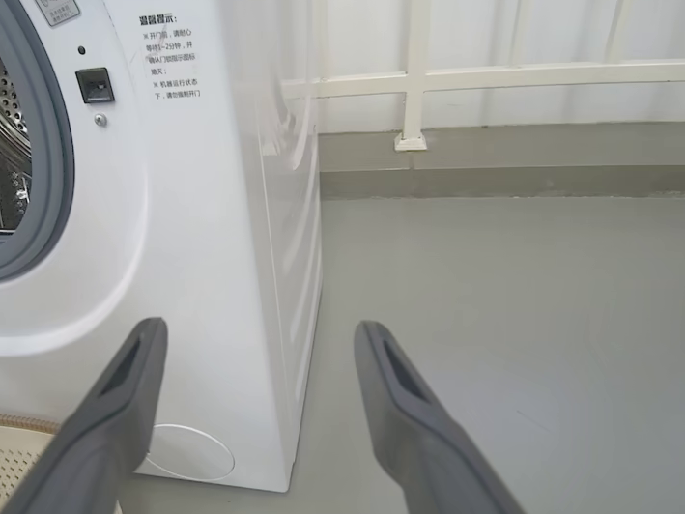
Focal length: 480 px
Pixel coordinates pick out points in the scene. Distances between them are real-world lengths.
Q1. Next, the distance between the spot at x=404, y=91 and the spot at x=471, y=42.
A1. Approx. 6.3 inches.

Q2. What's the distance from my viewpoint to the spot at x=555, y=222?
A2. Approx. 39.1 inches.

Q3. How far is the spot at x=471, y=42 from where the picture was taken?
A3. Approx. 40.6 inches.

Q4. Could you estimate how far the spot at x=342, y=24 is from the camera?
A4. Approx. 39.5 inches.

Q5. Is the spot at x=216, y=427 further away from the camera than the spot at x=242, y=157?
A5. Yes.

